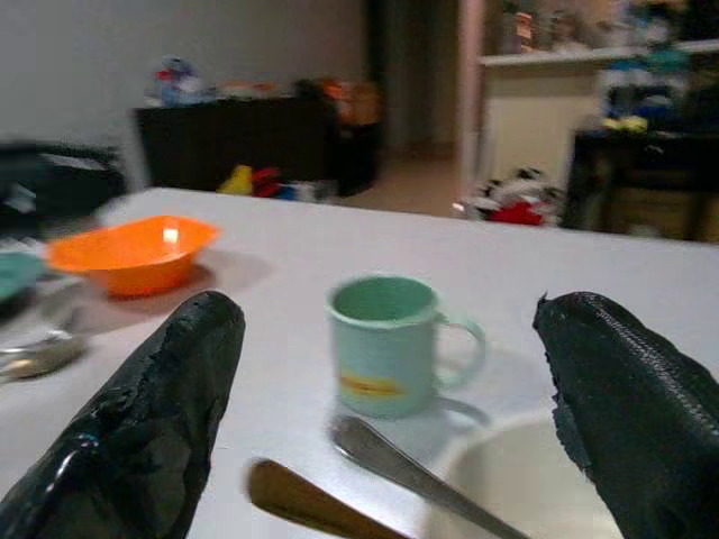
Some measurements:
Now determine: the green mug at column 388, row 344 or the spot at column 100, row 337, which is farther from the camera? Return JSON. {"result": "spot at column 100, row 337"}
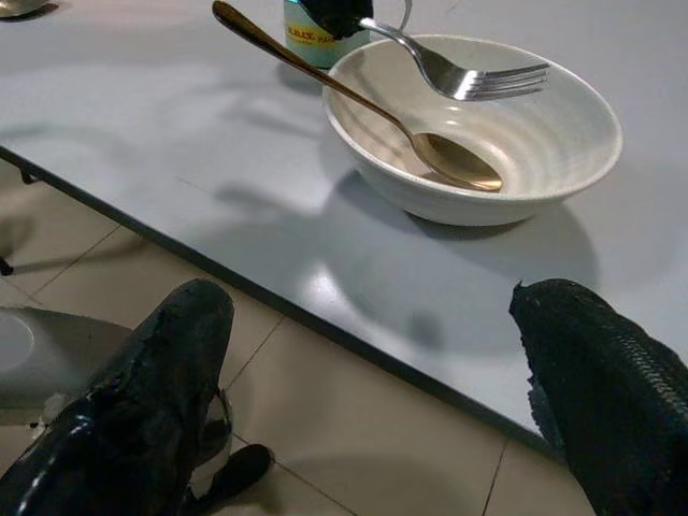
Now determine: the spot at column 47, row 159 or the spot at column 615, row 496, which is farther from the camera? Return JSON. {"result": "spot at column 47, row 159"}
